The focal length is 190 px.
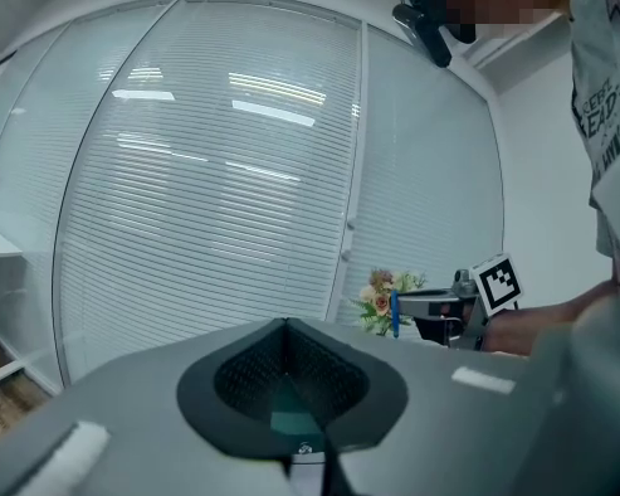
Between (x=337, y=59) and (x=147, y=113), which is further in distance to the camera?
(x=337, y=59)

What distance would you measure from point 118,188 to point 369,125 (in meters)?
0.972

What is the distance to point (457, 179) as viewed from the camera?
2.618 feet

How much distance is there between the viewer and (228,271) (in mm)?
560

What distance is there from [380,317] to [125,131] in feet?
3.289

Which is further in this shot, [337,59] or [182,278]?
[337,59]

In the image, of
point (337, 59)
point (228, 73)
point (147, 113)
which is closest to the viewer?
point (147, 113)

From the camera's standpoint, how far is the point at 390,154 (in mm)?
691

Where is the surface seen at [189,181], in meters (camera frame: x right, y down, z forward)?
(-0.384, -0.207, 0.510)

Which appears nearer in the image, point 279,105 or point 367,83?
point 279,105

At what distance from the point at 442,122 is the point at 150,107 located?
1.344 meters

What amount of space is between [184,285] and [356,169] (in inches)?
27.54

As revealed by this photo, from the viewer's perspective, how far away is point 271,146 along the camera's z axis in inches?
22.53

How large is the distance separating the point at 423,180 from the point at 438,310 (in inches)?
27.12

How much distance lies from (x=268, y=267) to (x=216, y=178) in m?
0.333

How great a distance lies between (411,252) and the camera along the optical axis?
725 mm

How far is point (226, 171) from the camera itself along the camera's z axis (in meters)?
0.540

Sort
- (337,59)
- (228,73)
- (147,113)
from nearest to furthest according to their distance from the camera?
(147,113)
(228,73)
(337,59)

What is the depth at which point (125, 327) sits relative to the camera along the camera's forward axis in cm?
47.0

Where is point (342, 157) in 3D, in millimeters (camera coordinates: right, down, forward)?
(123, -322, 638)

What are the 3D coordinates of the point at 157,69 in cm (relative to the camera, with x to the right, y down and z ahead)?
(-60.4, -71.8, 42.4)

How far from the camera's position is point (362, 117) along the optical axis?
64.4 centimetres

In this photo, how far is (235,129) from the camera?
537mm
